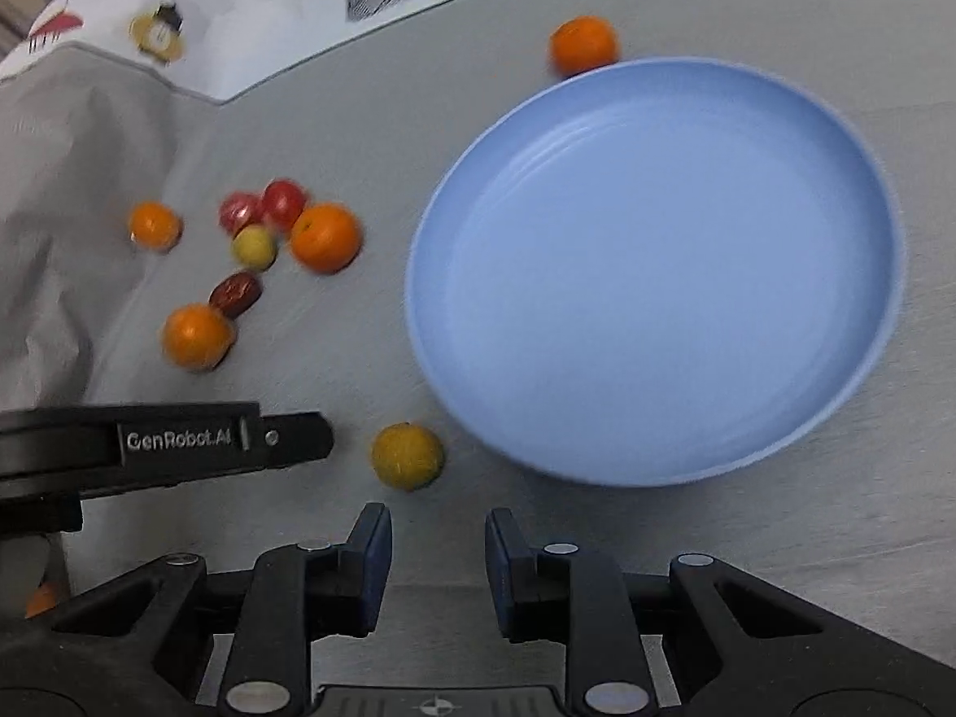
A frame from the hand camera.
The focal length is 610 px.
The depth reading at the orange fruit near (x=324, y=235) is 302 mm.
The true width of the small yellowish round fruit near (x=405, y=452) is 28 mm.
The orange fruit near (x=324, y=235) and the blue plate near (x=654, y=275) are 164 mm apart.
